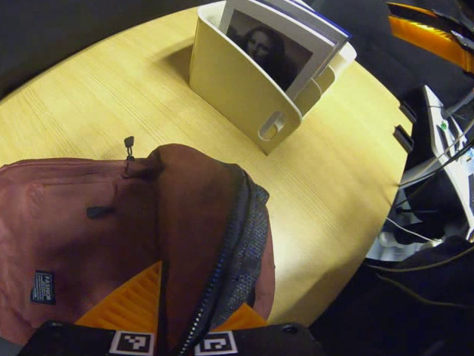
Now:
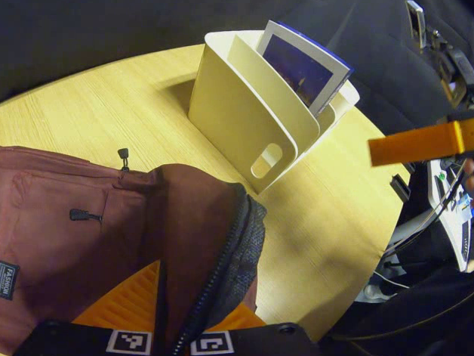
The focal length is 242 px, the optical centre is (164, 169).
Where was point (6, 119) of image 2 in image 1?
[9, 118]
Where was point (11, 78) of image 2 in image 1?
[4, 78]
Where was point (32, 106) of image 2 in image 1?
[31, 99]
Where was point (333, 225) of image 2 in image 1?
[341, 181]
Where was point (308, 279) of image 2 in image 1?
[321, 235]
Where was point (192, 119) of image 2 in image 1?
[194, 88]
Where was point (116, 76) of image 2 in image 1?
[109, 54]
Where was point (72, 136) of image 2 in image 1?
[79, 123]
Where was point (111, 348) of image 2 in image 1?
on the gripper
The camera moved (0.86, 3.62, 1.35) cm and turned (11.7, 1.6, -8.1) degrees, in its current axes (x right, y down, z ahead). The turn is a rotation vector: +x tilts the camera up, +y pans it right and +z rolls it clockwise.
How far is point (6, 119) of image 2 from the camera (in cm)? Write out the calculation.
In image 1: (9, 118)
Lens distortion: too large to triangulate
Depth ≈ 40.6 cm
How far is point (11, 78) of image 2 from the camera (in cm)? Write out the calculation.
In image 1: (4, 78)
Lens distortion: too large to triangulate
Depth ≈ 36.0 cm
